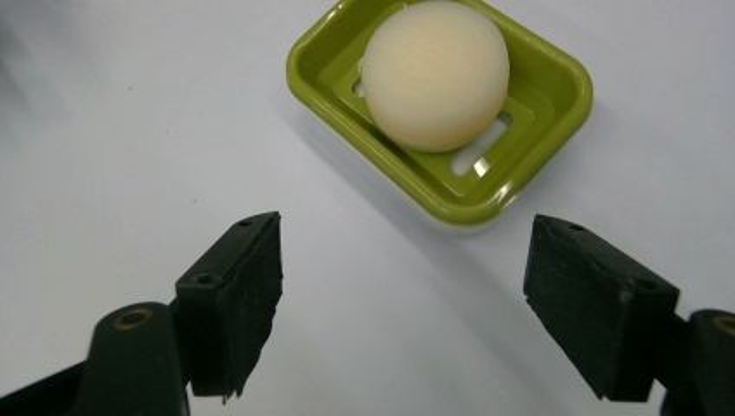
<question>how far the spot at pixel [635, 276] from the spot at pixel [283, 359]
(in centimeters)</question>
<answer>16.0</answer>
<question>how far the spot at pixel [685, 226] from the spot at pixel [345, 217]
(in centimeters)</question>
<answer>15.6</answer>
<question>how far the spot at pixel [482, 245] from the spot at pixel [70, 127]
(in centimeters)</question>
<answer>27.0</answer>
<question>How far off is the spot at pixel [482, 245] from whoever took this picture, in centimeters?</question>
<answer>18.0</answer>
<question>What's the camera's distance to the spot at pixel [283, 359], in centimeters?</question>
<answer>18.5</answer>
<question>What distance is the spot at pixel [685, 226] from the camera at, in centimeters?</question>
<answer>16.7</answer>
